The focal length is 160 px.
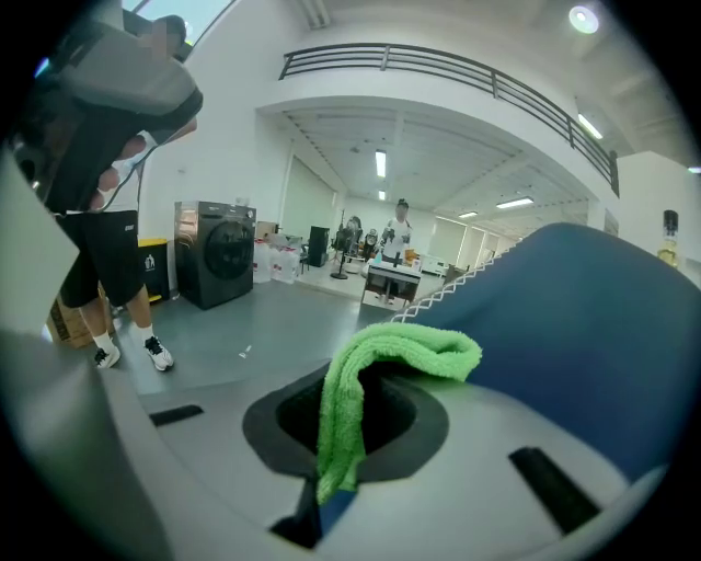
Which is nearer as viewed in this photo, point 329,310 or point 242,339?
point 242,339

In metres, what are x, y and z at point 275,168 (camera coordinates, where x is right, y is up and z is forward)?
(-1.306, 1.928, 2.443)

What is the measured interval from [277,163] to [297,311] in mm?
2674

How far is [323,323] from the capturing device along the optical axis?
1334 millimetres

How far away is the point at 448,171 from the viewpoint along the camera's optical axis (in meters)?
2.89

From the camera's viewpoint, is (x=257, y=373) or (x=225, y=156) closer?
(x=257, y=373)

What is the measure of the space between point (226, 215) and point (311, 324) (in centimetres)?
112.6

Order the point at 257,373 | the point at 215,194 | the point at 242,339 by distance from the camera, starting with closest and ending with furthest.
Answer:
the point at 257,373
the point at 242,339
the point at 215,194

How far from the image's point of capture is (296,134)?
245.7 centimetres

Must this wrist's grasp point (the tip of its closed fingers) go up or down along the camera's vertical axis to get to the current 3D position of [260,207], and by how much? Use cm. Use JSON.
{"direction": "up", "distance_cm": 123.0}

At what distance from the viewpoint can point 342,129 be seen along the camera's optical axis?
2.33 meters

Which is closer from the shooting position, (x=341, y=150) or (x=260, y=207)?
(x=260, y=207)

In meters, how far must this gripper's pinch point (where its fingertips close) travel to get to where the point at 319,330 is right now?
1.20

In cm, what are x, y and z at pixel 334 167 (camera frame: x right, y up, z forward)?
(-43.1, 316.3, 418.3)

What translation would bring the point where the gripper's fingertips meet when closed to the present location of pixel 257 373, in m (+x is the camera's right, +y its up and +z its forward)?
(-0.471, -0.445, 0.616)

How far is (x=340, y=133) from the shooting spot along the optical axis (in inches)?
96.43

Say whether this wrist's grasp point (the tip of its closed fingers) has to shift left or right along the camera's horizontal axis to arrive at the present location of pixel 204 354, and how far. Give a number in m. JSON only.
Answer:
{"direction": "left", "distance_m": 0.802}

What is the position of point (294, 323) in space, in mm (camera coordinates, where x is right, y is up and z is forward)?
(-438, -364, 1236)

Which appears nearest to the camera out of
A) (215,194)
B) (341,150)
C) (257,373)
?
(257,373)

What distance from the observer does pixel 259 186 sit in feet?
7.39

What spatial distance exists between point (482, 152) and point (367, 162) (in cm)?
255.7

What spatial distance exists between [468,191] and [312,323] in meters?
4.46

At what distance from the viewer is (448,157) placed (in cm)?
237.9

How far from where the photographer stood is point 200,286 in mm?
992

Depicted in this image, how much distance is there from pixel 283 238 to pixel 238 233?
140.8 centimetres

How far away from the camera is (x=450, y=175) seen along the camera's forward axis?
10.028 ft

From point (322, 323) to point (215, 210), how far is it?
122.8 centimetres
